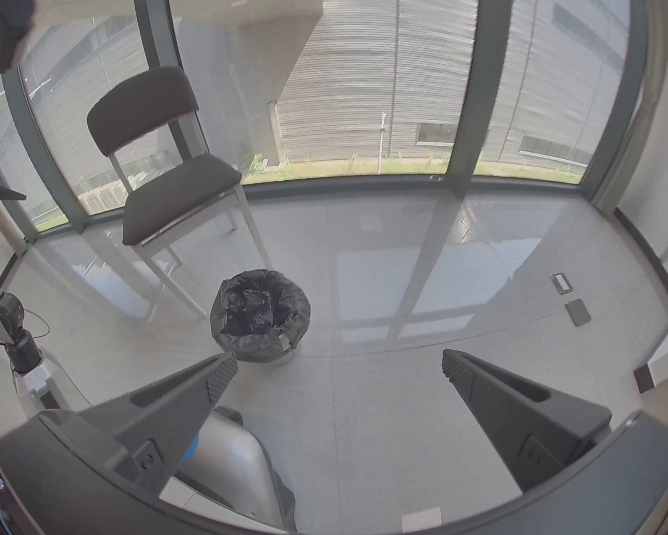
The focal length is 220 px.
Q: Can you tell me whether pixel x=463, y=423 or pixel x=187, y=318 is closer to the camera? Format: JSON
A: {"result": "pixel x=463, y=423"}
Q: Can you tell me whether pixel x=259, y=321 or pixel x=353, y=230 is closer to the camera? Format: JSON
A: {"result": "pixel x=259, y=321"}
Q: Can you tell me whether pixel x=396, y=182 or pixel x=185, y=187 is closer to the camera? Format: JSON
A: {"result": "pixel x=185, y=187"}
